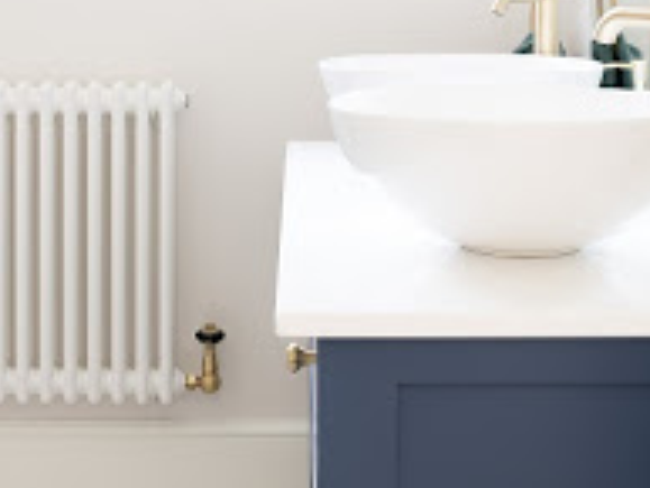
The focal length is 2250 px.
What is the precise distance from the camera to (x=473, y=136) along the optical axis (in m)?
2.00

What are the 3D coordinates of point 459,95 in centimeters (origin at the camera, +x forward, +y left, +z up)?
(249, -15, 16)

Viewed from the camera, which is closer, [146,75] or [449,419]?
[449,419]

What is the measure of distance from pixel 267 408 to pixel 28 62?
0.77 m

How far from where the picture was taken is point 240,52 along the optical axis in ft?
13.3

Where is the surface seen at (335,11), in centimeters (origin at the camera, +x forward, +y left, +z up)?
(404, -2, 41)

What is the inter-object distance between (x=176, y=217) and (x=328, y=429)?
7.39ft

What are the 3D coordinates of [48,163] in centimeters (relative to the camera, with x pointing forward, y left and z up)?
(394, 48, 14)

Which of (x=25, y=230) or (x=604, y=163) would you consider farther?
(x=25, y=230)

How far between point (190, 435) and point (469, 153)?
2.14 metres

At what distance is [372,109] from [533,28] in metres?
1.57

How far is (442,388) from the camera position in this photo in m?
1.86

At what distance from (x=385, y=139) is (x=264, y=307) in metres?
2.07

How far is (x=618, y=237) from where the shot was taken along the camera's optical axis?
2.35 m

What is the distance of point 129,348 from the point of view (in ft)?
13.4

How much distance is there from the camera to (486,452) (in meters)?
1.87

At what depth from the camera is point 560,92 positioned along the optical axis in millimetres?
2486

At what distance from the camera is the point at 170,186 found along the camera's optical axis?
395cm

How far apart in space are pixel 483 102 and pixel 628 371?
66cm

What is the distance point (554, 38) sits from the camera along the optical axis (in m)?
3.38

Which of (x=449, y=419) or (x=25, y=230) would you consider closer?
(x=449, y=419)
